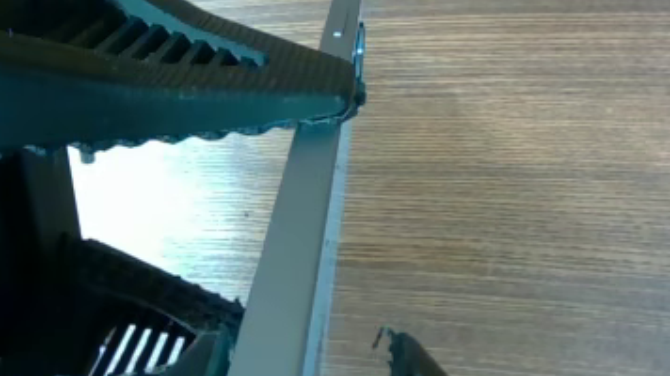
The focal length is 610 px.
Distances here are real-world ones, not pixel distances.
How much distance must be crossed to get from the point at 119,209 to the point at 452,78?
0.757ft

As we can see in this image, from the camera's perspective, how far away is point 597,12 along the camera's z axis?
36.8 centimetres

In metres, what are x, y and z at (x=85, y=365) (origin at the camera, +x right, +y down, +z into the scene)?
(-0.061, 0.043, 0.149)

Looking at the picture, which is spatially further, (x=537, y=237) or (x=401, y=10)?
(x=401, y=10)

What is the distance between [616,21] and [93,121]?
352mm

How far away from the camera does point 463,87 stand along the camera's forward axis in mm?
374

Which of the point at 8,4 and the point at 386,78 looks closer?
the point at 8,4

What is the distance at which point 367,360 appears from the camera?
361 millimetres

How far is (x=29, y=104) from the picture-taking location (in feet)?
0.295

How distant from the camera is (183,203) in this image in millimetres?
392

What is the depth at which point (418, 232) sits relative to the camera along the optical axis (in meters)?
0.366

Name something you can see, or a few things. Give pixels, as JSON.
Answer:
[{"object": "silver strip", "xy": [305, 235]}]

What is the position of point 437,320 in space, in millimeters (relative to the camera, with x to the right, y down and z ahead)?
(58, 75, 358)

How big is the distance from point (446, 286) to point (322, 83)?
270 mm

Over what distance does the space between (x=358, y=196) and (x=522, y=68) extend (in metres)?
0.126

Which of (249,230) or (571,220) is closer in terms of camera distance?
(571,220)

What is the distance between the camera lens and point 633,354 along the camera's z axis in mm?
340

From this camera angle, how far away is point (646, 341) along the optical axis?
0.339m
